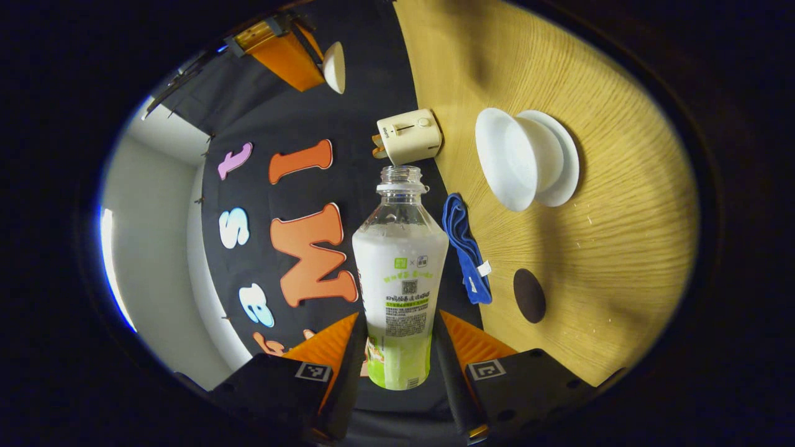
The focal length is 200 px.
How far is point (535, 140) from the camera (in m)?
0.080
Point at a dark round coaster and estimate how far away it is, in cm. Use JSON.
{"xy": [528, 292], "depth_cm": 21.7}
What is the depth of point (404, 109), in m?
0.664
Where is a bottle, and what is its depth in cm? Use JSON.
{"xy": [401, 241], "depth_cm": 9.4}
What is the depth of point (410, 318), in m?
0.104
